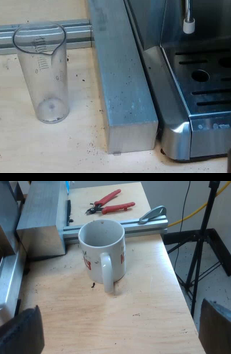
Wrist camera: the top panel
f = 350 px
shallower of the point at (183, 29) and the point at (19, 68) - The point at (183, 29)
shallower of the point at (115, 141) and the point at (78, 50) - The point at (115, 141)
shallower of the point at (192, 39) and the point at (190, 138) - The point at (190, 138)
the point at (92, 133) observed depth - 39.1cm
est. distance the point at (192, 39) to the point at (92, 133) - 15.9cm
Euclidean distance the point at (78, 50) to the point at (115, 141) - 17.5cm
